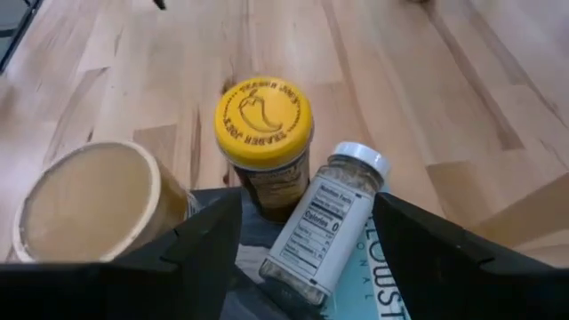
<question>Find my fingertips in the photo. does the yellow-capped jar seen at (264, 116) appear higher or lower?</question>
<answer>Higher</answer>
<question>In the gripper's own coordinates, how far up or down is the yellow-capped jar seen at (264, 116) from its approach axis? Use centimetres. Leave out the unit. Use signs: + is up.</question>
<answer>2.6</answer>
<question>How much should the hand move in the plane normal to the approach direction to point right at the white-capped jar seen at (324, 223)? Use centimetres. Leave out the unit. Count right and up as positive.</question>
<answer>[1.6, -4.1]</answer>
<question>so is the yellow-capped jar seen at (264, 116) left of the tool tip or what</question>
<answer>Yes</answer>
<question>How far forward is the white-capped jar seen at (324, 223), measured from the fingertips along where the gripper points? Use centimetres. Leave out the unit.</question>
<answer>5.4</answer>
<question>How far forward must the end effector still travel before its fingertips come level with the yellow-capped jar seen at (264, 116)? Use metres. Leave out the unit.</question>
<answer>0.041</answer>
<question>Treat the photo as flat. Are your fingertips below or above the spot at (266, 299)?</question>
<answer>Above</answer>
